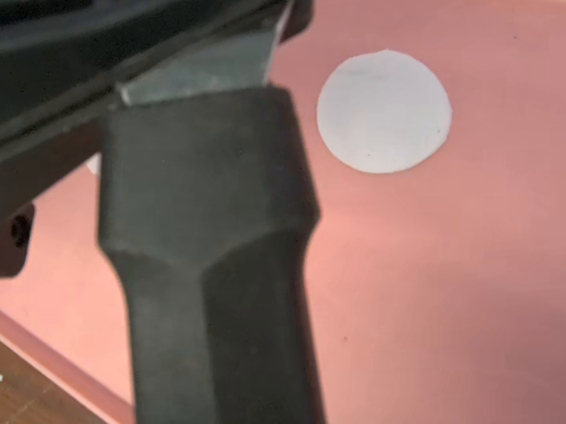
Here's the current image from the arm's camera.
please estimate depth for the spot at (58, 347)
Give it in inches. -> About 10.1 in from the camera.
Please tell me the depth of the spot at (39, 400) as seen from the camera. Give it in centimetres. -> The camera is 25.0 cm from the spot at (39, 400).
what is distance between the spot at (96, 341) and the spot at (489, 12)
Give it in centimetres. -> ~27.2 cm
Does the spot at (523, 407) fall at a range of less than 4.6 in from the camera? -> No.
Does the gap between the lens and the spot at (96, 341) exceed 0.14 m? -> Yes.
